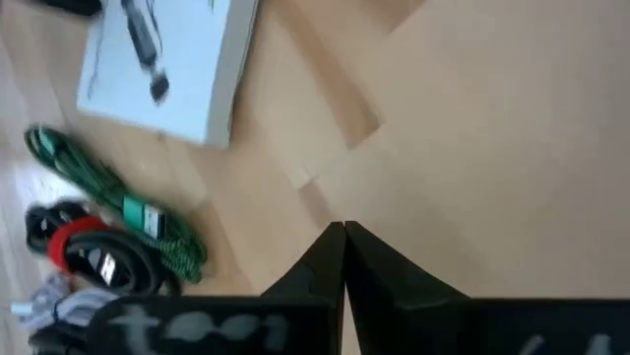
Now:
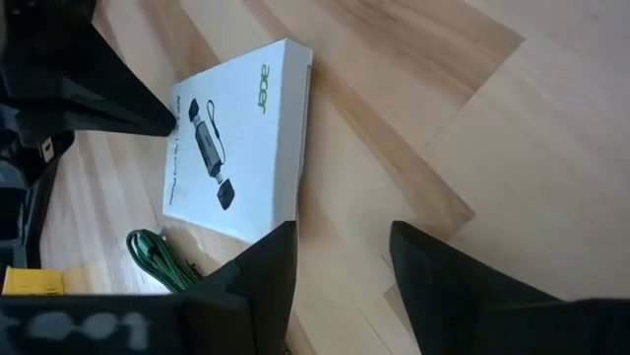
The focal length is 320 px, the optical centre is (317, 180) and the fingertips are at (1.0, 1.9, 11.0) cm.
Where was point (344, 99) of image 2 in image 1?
[285, 8]
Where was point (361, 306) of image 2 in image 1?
[276, 201]
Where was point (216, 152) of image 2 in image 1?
[151, 43]
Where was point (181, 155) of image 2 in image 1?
[106, 45]
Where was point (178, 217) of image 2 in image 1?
[98, 110]
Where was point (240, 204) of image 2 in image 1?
[175, 101]
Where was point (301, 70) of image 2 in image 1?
out of view
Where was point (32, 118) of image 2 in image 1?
out of view
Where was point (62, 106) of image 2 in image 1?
out of view
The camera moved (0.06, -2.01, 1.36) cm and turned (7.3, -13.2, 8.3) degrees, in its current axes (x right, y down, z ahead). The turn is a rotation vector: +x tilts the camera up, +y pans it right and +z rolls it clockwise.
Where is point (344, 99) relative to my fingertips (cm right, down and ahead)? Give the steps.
Same point in image 1: (285, 8)
Lens distortion: small
With the camera's turn undone = (285, 8) rotated by (-7.3, 13.2, -8.3) degrees = (338, 59)
Disparity in y = 59 − 99 = -40 px
Pixels from centre = 59 − 180 = -121 px
Depth = (focal length × move down − pixels from centre × move ahead) ÷ disparity = (320 × (-2.01) − (-121) × 1.36) ÷ (-40) = (-643.2 − (-164.56)) ÷ (-40) = -478.64 ÷ (-40) = 12.0 cm
Right of the camera = (x − centre x) × depth ÷ focal length = (344 − 317) × 12.0 ÷ 320 = 1.0 cm
Down from the camera = (y − centre y) × depth ÷ focal length = (99 − 180) × 12.0 ÷ 320 = -3.0 cm
From the fingertips = (right, down, depth) − fingertips = (1.0, -3.0, 12.0) − (1.0, 1.9, 11.0) = (0.0, -4.9, 1.0) cm
If I closed now, would that point be between the fingertips? no
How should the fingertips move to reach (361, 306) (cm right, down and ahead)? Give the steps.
Same point in image 1: (276, 201)
Lens distortion: small
With the camera's turn undone = (276, 201) rotated by (-7.3, 13.2, -8.3) degrees = (356, 243)
Disparity in y = 243 − 306 = -63 px
Pixels from centre = 243 − 180 = 63 px
Depth = (focal length × move down − pixels from centre × move ahead) ÷ disparity = (320 × (-2.01) − 63 × 1.36) ÷ (-63) = (-643.2 − 85.68) ÷ (-63) = -728.88 ÷ (-63) = 11.6 cm
Right of the camera = (x − centre x) × depth ÷ focal length = (361 − 317) × 11.6 ÷ 320 = 1.6 cm
Down from the camera = (y − centre y) × depth ÷ focal length = (306 − 180) × 11.6 ÷ 320 = 4.6 cm
From the fingertips = (right, down, depth) − fingertips = (1.6, 4.6, 11.6) − (1.0, 1.9, 11.0) = (0.6, 2.7, 0.6) cm
If I closed now, would that point be between the fingertips? no
